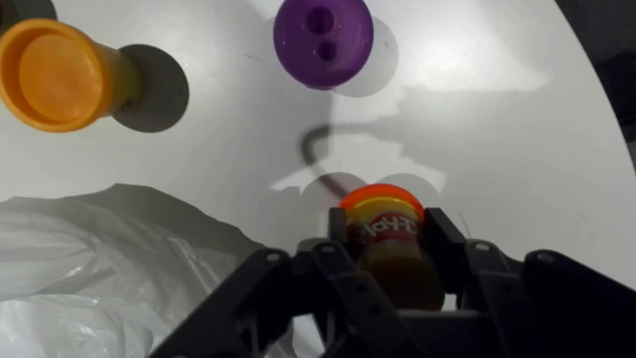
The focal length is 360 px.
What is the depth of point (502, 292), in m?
0.095
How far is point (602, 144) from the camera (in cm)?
23.1
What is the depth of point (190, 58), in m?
0.219
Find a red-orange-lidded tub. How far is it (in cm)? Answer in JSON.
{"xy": [390, 238], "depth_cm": 14.5}
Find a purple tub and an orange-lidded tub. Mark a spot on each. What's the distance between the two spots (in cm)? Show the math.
Purple tub: at (318, 67), depth ≈ 16.4 cm
Orange-lidded tub: at (387, 211), depth ≈ 16.4 cm
Difference in the image plane ≈ 7.2 cm
Depth difference = 16.4 - 16.4 = 0.0 cm
Straight-line distance = √(difference in the image plane² + depth difference²) = √(7.2² + 0.0²) = 7.2 cm
